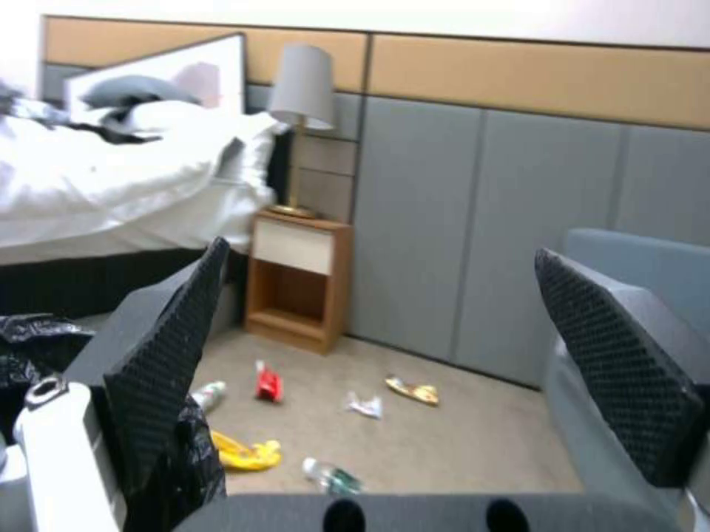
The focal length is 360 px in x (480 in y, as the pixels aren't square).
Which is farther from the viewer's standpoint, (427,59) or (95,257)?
(427,59)

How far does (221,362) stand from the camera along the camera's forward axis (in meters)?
1.312

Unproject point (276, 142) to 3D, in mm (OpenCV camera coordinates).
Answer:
(-395, -461, 1795)

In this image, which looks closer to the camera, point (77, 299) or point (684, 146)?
point (77, 299)

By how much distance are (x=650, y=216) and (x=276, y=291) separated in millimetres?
1656

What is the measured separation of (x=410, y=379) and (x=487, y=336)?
16.81 inches

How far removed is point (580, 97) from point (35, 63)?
3.020m

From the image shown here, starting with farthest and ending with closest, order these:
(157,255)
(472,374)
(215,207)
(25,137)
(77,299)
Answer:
(472,374) → (215,207) → (157,255) → (77,299) → (25,137)

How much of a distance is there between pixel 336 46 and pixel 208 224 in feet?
2.910

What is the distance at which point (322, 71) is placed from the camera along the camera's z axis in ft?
5.017

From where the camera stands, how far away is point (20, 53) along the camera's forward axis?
2.237m

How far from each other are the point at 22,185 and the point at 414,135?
53.32 inches

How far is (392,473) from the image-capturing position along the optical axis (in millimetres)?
909

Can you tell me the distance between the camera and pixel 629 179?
145.1 centimetres

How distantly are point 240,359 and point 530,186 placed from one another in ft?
4.275

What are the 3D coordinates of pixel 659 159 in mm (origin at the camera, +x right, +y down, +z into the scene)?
(1195, -317, 1422)

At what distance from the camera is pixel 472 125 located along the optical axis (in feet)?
5.197

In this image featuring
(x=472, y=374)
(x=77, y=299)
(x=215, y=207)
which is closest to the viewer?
(x=77, y=299)

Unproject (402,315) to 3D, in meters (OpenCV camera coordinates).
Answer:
(0.220, 0.174, 1.740)

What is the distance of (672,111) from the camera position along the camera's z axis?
1403 mm

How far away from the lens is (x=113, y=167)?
36.68 inches

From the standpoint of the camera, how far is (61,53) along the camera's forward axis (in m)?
2.152

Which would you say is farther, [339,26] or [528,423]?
[339,26]
